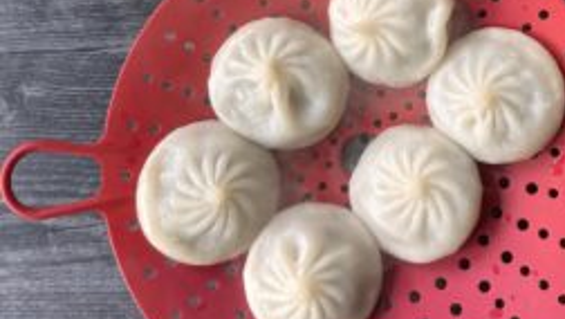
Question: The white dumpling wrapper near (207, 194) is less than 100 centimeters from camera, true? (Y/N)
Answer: Y.

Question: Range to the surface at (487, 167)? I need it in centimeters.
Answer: 55.2

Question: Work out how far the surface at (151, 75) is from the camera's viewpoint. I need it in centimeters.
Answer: 54.9

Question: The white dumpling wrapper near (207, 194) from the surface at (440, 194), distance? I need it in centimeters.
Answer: 9.3

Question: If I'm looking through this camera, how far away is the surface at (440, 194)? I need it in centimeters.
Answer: 53.0

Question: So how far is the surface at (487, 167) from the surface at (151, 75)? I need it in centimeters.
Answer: 14.4

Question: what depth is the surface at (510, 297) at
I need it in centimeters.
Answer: 53.2

